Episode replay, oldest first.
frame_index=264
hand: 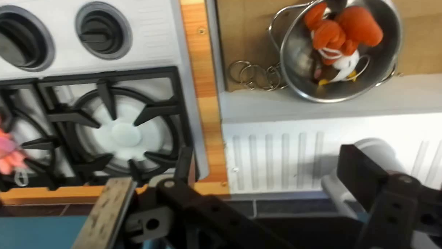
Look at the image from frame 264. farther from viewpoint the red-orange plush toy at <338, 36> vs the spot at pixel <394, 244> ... the red-orange plush toy at <338, 36>
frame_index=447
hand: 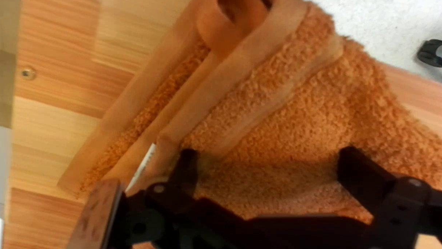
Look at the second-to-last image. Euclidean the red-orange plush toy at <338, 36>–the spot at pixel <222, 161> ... 184 mm
